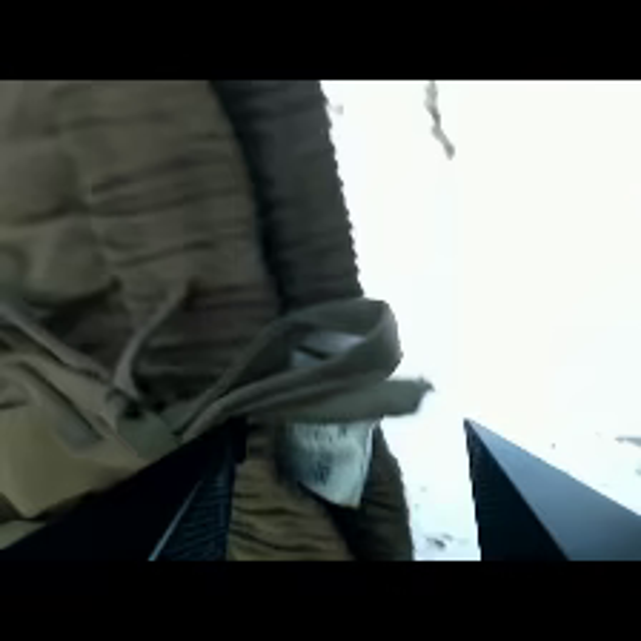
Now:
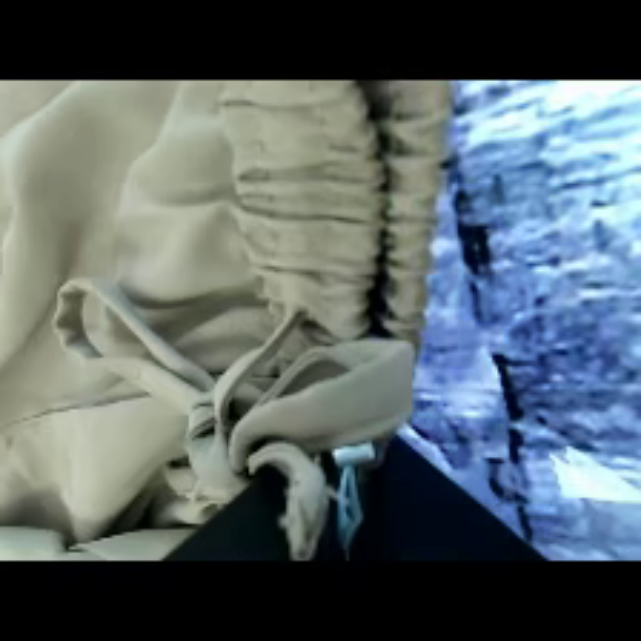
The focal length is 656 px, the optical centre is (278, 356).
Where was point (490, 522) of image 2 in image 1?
on the gripper
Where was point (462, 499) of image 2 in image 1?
on the gripper
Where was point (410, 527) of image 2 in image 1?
on the gripper
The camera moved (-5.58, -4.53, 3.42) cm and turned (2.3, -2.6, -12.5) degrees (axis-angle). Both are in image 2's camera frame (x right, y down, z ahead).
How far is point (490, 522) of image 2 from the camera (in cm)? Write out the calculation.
Match in image 1: it moves with the camera, so can't triangulate
Estimated depth ≈ 11.0 cm
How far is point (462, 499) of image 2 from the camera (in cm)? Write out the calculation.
Match in image 1: it moves with the camera, so can't triangulate
Estimated depth ≈ 11.9 cm
